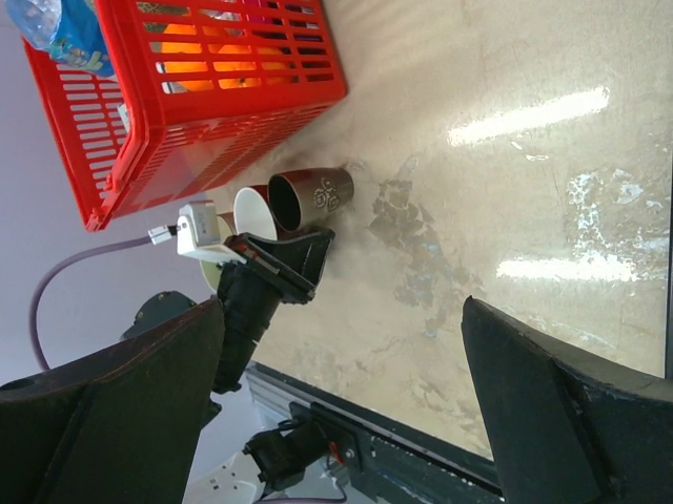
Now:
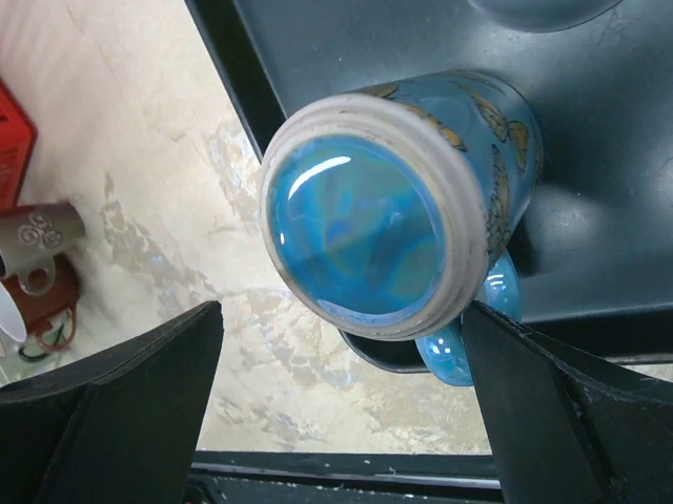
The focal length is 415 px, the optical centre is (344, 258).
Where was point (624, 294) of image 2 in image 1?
out of view
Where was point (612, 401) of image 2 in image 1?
on the gripper
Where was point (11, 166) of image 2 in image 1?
[310, 117]
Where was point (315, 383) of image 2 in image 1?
hidden
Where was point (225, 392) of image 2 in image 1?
[437, 380]
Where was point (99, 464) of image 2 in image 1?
on the gripper
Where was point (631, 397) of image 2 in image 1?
on the gripper
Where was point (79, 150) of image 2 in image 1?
[390, 124]
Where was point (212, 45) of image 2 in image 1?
out of view
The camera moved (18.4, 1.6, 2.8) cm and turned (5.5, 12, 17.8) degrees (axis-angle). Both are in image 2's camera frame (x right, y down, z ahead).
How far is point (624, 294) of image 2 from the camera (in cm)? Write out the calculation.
Same point in image 1: out of view, so can't triangulate
Depth by eye ≈ 20.2 cm
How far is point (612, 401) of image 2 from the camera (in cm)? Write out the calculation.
Same point in image 1: it moves with the camera, so can't triangulate
Depth by eye ≈ 6.5 cm
